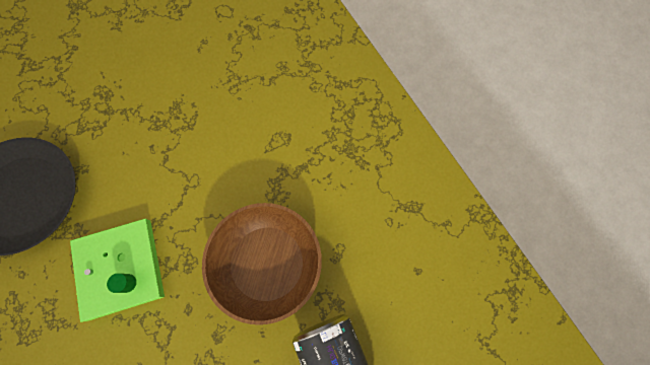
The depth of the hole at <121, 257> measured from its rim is 5mm.
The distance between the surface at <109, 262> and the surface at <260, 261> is 199mm.
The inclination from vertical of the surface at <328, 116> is 90°.
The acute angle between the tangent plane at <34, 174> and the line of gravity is 90°.
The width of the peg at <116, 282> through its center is 24mm.
